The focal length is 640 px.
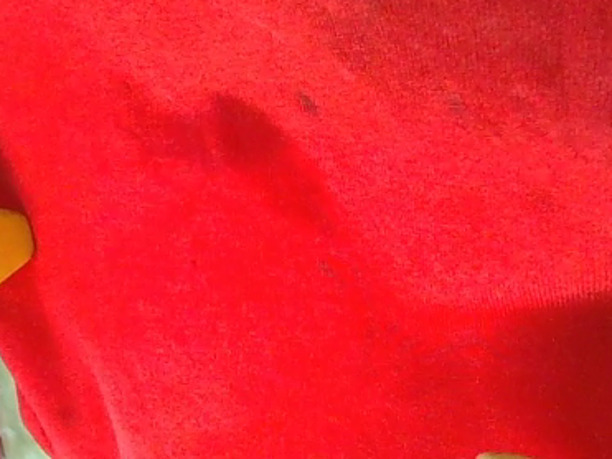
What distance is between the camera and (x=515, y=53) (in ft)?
0.32

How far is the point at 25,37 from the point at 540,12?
0.397 feet

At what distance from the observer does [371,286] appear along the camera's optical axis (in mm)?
129

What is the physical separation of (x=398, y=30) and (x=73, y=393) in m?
0.17

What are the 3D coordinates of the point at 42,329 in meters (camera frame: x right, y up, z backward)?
(-0.089, -0.034, -0.208)

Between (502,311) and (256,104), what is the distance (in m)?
0.06

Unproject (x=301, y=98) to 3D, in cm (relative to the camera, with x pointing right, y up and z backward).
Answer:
(-0.1, 2.5, -12.2)

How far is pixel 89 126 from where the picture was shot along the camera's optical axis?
0.16m

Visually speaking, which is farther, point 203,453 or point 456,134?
point 203,453

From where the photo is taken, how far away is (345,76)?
0.11 m

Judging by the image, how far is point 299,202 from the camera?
13.4cm

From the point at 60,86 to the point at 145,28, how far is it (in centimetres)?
3.6

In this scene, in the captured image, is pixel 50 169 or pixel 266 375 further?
pixel 50 169

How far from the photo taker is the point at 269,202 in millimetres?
138

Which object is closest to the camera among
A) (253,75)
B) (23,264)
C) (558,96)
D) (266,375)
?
(558,96)

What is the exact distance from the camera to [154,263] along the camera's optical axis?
6.37 inches

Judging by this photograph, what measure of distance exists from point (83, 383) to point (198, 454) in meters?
0.06

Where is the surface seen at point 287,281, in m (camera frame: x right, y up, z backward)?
(-0.004, -0.011, -0.141)

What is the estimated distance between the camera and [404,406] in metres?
0.13

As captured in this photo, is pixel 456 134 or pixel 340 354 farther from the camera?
pixel 340 354

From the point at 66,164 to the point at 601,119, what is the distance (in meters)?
0.13

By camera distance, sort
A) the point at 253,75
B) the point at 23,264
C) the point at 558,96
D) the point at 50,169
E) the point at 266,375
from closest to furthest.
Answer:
1. the point at 558,96
2. the point at 253,75
3. the point at 266,375
4. the point at 50,169
5. the point at 23,264

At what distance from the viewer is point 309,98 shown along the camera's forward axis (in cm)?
12.1
